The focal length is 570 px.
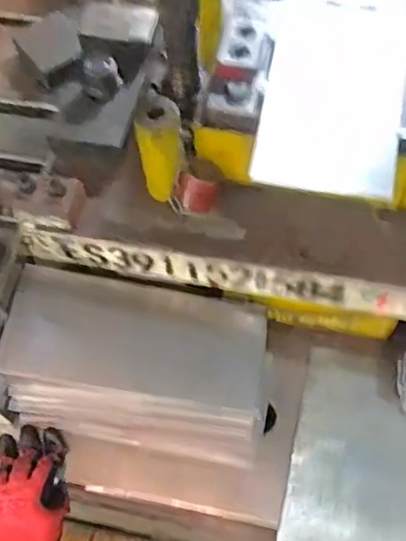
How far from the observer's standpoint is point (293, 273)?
22.09 inches

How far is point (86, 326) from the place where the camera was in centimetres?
59.9

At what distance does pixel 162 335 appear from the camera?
613mm

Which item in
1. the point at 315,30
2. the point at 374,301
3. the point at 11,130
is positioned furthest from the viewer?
the point at 11,130

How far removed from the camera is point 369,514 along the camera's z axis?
0.552 m

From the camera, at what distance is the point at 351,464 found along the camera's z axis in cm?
57.7

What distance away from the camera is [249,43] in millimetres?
581

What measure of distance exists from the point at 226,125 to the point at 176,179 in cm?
6.9

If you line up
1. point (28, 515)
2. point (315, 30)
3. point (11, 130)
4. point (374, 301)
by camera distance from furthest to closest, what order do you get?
point (11, 130)
point (315, 30)
point (374, 301)
point (28, 515)

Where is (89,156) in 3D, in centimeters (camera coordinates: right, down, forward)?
(-11.7, -11.3, 61.2)

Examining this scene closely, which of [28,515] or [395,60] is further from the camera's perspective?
[395,60]

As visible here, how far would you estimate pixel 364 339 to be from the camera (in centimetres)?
64.3

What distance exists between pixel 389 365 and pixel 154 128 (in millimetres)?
353

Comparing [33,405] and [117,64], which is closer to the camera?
[33,405]

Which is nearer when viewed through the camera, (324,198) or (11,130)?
(324,198)

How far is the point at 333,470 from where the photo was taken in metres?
0.574

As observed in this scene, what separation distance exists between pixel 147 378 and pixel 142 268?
0.387 feet

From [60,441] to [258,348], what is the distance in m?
0.233

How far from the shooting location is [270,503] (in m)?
0.553

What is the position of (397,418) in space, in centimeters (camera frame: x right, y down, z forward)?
(21.1, 16.2, 59.9)

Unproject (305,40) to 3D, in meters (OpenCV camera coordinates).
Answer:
(0.106, -0.232, 0.625)

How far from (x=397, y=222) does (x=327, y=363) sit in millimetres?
168

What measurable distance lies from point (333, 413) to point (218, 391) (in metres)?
0.128
